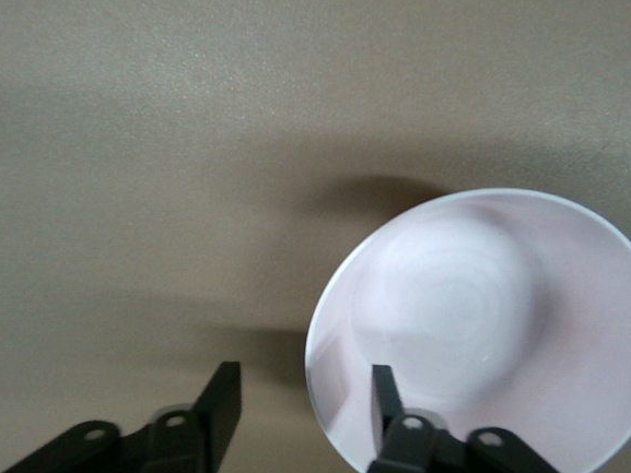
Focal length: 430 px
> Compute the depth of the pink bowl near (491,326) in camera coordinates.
18.1 centimetres.
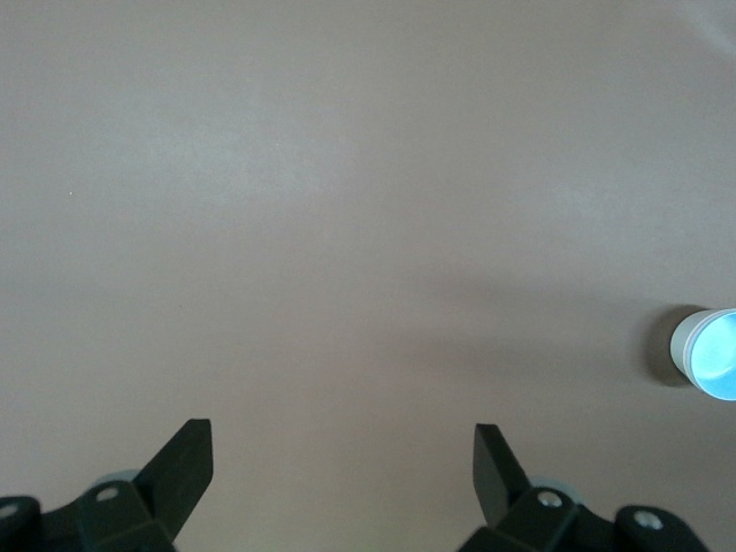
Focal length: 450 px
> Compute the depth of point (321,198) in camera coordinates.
59.9 centimetres.
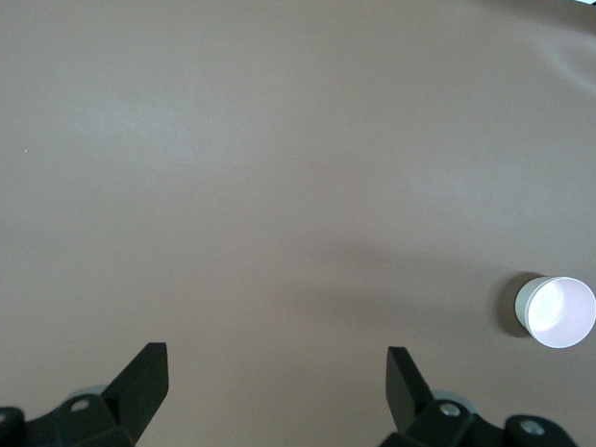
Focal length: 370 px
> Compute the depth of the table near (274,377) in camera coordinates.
63.1 centimetres.
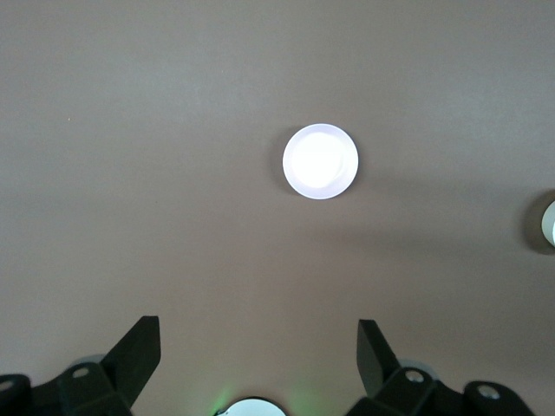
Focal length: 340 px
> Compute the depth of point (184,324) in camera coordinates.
66.7 centimetres.
